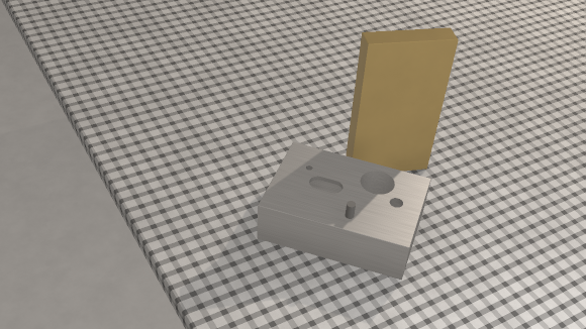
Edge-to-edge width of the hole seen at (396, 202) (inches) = 0.7
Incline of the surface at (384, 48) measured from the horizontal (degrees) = 88
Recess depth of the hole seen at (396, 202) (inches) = 0.3
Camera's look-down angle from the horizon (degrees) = 41
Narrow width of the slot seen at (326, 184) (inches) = 0.9
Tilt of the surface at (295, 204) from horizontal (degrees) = 0
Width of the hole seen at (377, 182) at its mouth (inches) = 1.7
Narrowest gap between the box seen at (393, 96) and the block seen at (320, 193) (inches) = 1.1
